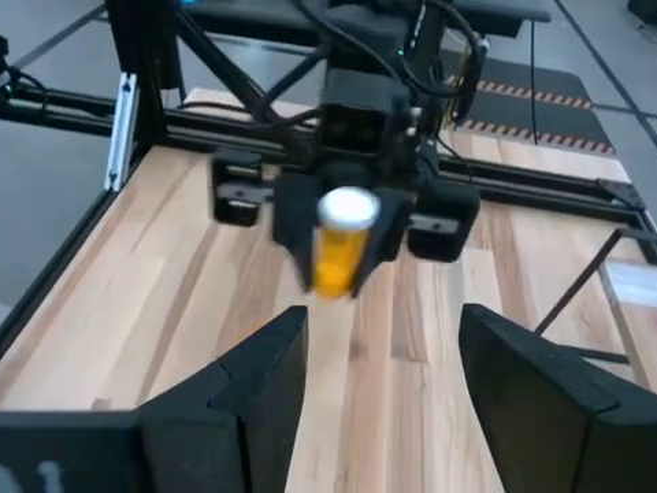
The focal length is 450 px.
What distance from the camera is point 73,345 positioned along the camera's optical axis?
1.422 ft

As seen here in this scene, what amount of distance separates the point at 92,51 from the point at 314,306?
262.4 cm

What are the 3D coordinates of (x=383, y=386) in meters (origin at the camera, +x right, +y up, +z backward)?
(0.055, -0.139, -0.437)

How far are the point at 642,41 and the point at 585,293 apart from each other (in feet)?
13.93

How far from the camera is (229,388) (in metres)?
0.07

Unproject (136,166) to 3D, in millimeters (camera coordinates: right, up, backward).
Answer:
(-267, 112, -626)

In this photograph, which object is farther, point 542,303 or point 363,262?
point 542,303

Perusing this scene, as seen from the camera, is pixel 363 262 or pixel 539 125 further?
pixel 539 125

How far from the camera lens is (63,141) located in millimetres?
1924

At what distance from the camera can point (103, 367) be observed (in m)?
0.42

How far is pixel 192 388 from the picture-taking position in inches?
2.60

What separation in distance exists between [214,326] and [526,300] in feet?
1.20

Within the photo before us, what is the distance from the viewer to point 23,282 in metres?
0.47

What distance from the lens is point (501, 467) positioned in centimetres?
8.3

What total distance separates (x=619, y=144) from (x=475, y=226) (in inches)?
94.36

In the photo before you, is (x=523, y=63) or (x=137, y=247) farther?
(x=523, y=63)

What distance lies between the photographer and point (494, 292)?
0.54 meters
